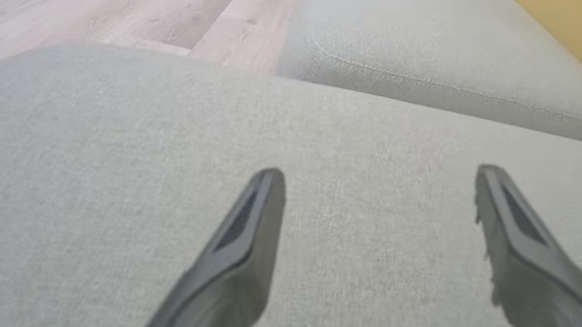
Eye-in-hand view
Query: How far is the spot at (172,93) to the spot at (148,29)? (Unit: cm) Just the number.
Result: 111.5
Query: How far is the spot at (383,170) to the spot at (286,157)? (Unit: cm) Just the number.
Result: 7.2
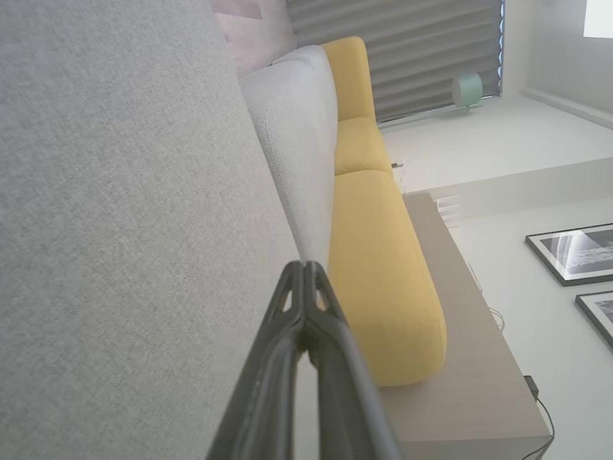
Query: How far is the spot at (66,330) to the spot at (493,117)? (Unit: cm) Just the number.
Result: 361.6
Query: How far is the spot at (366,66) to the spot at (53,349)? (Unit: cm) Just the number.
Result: 311.2
